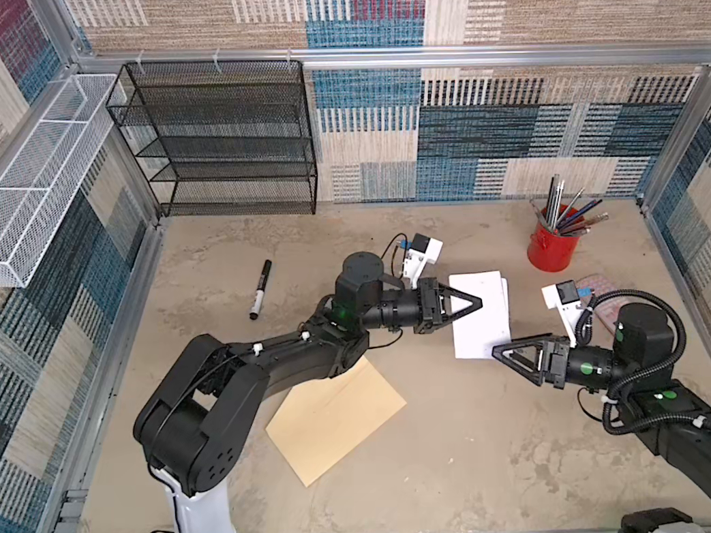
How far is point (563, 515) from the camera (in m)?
0.81
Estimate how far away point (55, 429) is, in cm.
89.2
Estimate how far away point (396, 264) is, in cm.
81.5
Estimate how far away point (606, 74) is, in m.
1.01
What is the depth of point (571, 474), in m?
0.84
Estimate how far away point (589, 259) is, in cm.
112.7
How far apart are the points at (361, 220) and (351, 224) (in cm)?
2.6
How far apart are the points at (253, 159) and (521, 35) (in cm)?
60.9
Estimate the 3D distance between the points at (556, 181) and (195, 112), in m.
0.75
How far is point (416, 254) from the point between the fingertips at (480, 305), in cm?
12.4
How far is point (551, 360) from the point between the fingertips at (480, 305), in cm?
14.0
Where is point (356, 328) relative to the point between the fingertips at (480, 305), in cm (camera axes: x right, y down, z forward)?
-18.6, 2.6, -6.8
